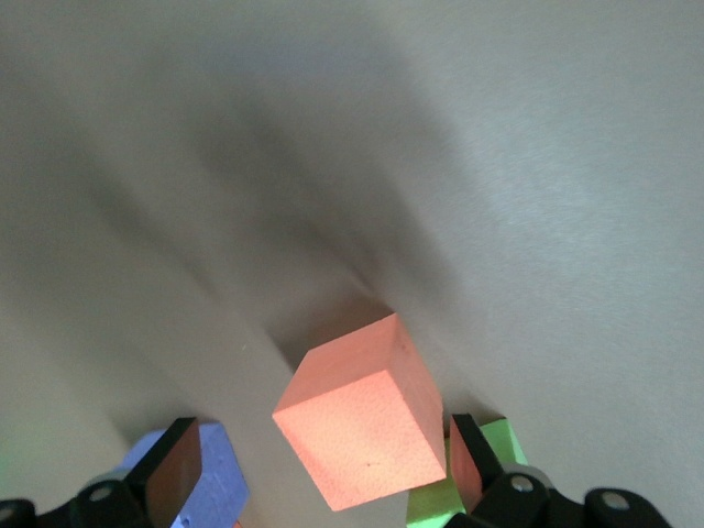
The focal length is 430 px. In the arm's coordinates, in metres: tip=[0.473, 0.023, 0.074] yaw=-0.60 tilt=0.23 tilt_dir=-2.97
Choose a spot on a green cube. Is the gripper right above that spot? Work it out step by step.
Green cube: at (432, 503)
Spot straight below the gripper: (341, 377)
Gap right in the image ~ 0.044 m
Gap up in the image ~ -0.069 m
Image right, in the arm's axes = (cos(yaw), sin(yaw)) = (cos(-0.60), sin(-0.60)) = (0.825, -0.565)
Image up, in the arm's axes = (-sin(yaw), cos(yaw)) = (0.565, 0.825)
Move = gap right * image right + gap up * image up = 0.044 * (0.825, -0.565) + (-0.069) * (0.565, 0.825) = (-0.003, -0.082) m
Goal = tip + move = (0.473, 0.023) + (-0.003, -0.082) = (0.470, -0.059) m
Distance to move = sqrt((-0.003)**2 + (-0.082)**2) = 0.082 m
Lined up (within 0.02 m)? 0.082 >= 0.02, so no
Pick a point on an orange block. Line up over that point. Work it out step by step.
Orange block: at (362, 424)
Spot straight below the gripper: (341, 377)
Gap right in the image ~ 0.011 m
Gap up in the image ~ -0.019 m
Image right, in the arm's axes = (cos(yaw), sin(yaw)) = (cos(-0.60), sin(-0.60)) = (0.825, -0.565)
Image up, in the arm's axes = (-sin(yaw), cos(yaw)) = (0.565, 0.825)
Move = gap right * image right + gap up * image up = 0.011 * (0.825, -0.565) + (-0.019) * (0.565, 0.825) = (-0.002, -0.022) m
Goal = tip + move = (0.473, 0.023) + (-0.002, -0.022) = (0.471, 0.001) m
Distance to move = sqrt((-0.002)**2 + (-0.022)**2) = 0.022 m
Already lined up (within 0.02 m)? 0.022 >= 0.02, so no
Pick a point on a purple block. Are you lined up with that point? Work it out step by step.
Purple block: at (216, 483)
Spot straight below the gripper: (341, 377)
Gap right in the image ~ -0.085 m
Gap up in the image ~ -0.096 m
Image right, in the arm's axes = (cos(yaw), sin(yaw)) = (cos(-0.60), sin(-0.60)) = (0.825, -0.565)
Image up, in the arm's axes = (-sin(yaw), cos(yaw)) = (0.565, 0.825)
Move = gap right * image right + gap up * image up = -0.085 * (0.825, -0.565) + (-0.096) * (0.565, 0.825) = (-0.124, -0.031) m
Goal = tip + move = (0.473, 0.023) + (-0.124, -0.031) = (0.349, -0.008) m
Distance to move = sqrt((-0.124)**2 + (-0.031)**2) = 0.128 m
Lined up (within 0.02 m)? 0.128 >= 0.02, so no
